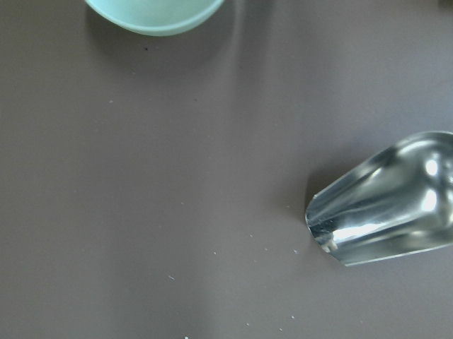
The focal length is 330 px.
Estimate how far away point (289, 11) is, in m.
0.298
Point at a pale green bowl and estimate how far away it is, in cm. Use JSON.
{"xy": [159, 18], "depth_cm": 29.0}
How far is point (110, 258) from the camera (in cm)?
30.8
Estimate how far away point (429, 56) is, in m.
0.298
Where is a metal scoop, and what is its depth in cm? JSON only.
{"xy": [387, 210], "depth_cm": 28.2}
